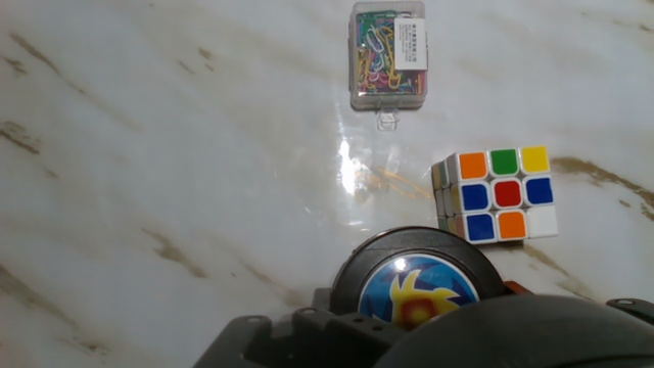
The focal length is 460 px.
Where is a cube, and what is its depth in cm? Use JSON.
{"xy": [542, 215], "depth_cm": 26.9}
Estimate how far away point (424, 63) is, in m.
0.309
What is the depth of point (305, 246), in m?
0.322
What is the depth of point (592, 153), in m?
0.328
